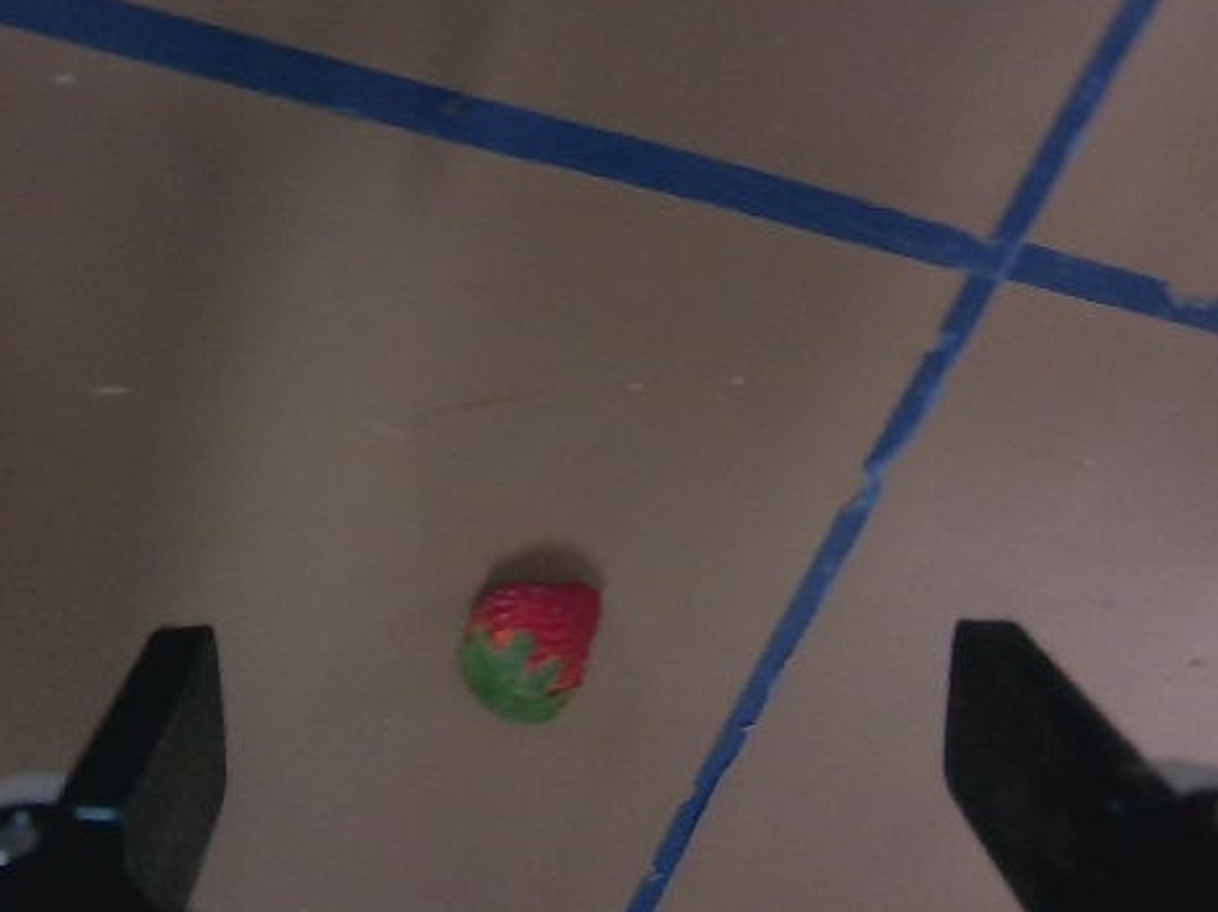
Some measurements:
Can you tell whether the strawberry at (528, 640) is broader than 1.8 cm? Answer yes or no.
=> Yes.
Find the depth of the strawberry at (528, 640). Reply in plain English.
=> In camera coordinates, the strawberry at (528, 640) has a depth of 30.4 cm.
